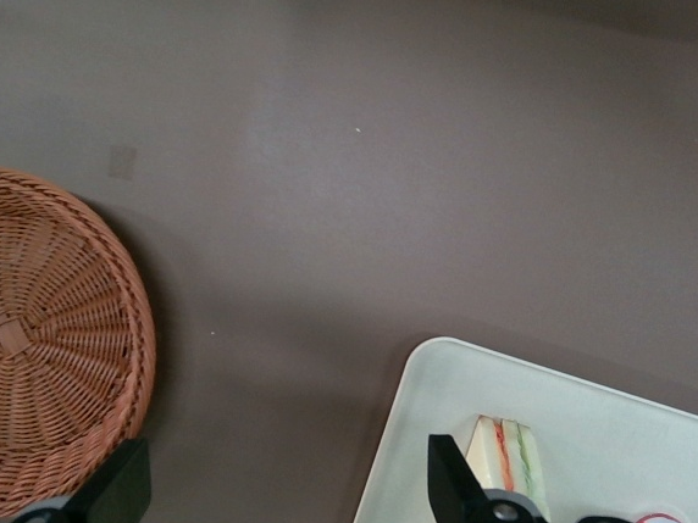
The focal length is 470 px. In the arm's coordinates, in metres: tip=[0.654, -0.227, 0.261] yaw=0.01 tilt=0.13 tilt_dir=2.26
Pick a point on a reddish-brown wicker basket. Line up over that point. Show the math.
Reddish-brown wicker basket: at (42, 330)
Where the gripper would land: (329, 308)
Offset right in the picture ≈ -0.260 m
Offset up in the picture ≈ -0.017 m
Picture right, in the arm's axes = (cos(yaw), sin(yaw)) = (cos(0.01), sin(0.01)) = (1.000, 0.010)
Picture up, in the arm's axes = (-sin(yaw), cos(yaw)) = (-0.010, 1.000)
Move = offset right × picture right + offset up × picture up = -0.260 × (1.000, 0.010) + (-0.017) × (-0.010, 1.000) = (-0.260, -0.020) m
Target = tip + move = (0.654, -0.227) + (-0.260, -0.020) = (0.394, -0.247) m
Distance to move = √((-0.260)² + (-0.020)²) = 0.261 m
Lined up to begin with (within 0.02 m)? 0.261 ≥ 0.02, so no
